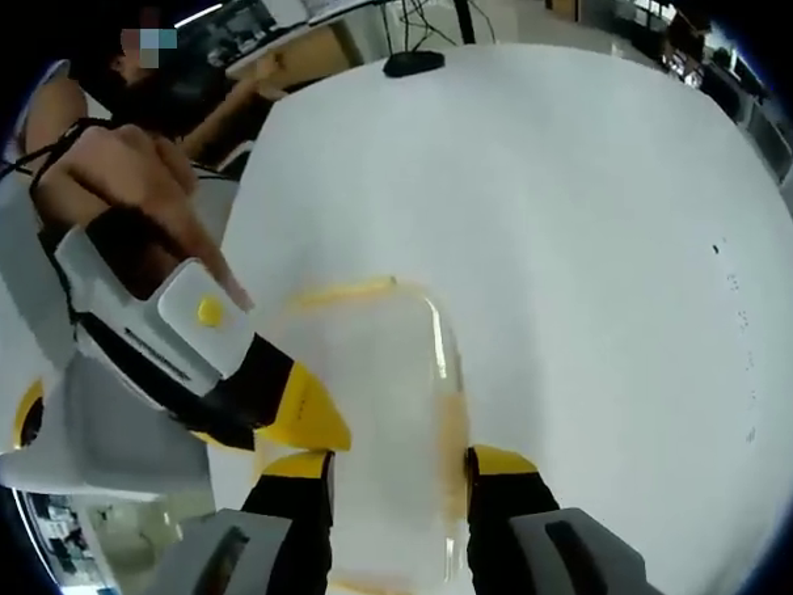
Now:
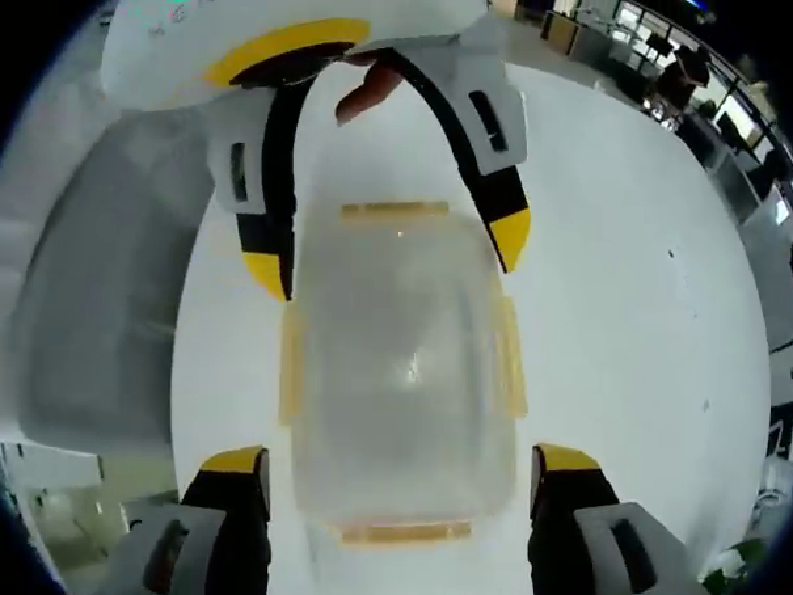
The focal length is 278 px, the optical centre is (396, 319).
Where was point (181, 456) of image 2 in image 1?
[215, 487]
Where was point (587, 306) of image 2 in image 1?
[602, 338]
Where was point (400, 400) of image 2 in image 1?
[382, 454]
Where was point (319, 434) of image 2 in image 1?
hidden
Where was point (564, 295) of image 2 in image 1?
[571, 329]
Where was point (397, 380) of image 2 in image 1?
[379, 435]
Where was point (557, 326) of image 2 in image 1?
[560, 370]
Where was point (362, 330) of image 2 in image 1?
[347, 387]
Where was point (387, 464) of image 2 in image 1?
[374, 508]
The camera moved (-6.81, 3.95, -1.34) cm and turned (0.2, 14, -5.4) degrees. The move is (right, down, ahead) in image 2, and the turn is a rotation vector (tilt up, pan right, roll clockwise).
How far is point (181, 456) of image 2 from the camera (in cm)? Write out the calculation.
Same point in image 1: (215, 487)
Lens distortion: too large to triangulate
Estimated depth ≈ 17.3 cm
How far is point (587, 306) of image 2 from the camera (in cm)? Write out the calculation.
Same point in image 1: (602, 338)
Lens distortion: too large to triangulate
Estimated depth ≈ 21.1 cm
